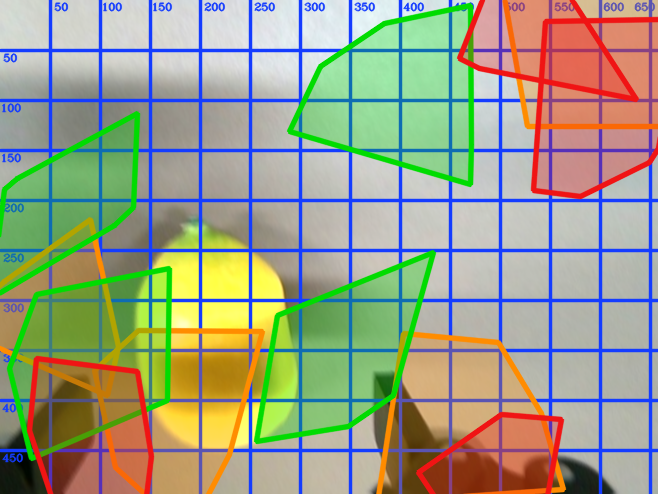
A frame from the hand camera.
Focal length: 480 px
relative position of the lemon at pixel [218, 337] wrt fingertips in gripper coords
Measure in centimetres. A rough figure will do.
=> left by 0 cm, then up by 2 cm, then back by 1 cm
